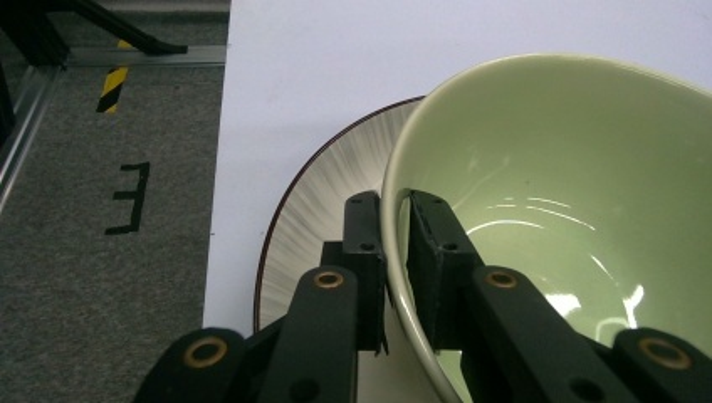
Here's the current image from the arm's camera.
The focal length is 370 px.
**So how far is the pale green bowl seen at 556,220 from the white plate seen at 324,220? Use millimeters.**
85 millimeters

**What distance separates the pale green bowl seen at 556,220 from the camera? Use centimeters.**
13.3 centimeters

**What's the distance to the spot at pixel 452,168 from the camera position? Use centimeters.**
11.2 centimeters

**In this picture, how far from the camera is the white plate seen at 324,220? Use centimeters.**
13.6 centimeters

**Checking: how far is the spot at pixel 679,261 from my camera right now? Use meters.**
0.109 meters

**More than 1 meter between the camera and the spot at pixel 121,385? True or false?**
false

